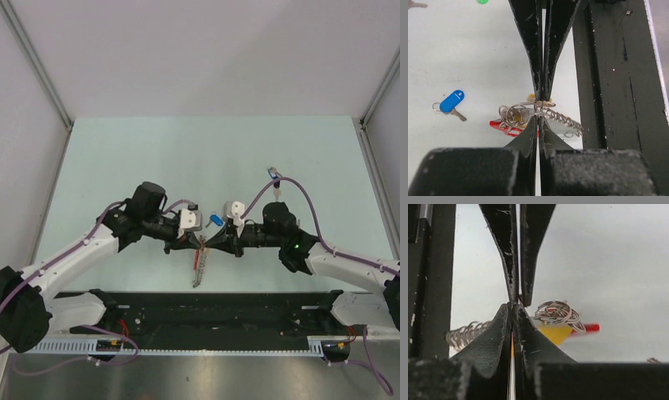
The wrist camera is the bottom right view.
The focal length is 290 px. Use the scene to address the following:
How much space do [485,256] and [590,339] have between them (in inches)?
6.36

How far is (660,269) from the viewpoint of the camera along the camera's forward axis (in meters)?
0.349

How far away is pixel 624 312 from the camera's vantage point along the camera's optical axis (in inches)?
12.80

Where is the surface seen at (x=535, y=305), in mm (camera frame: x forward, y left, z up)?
(327, 4, -4)

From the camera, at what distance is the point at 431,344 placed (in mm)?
314

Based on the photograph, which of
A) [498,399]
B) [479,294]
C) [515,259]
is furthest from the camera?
[479,294]

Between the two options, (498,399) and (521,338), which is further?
(521,338)

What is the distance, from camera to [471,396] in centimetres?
4.0

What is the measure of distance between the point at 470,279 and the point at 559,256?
0.113m

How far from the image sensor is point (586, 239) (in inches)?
14.45

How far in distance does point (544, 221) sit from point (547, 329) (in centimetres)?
8.2

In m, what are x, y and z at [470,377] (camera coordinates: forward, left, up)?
(0.038, 0.009, -0.010)

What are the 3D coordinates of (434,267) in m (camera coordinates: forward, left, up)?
(0.359, 0.135, 0.044)

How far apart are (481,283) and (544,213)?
0.726 ft

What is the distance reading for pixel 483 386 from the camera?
0.144ft

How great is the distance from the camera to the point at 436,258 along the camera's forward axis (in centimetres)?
36.6

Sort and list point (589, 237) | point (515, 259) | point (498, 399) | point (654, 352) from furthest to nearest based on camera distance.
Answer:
point (589, 237) → point (654, 352) → point (515, 259) → point (498, 399)

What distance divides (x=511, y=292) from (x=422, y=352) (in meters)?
0.194

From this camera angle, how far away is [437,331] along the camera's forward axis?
1.050 feet

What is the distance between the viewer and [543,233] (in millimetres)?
140

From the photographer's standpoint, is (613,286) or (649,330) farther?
(613,286)

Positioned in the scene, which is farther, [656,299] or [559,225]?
[559,225]

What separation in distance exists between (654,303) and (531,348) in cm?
27.5
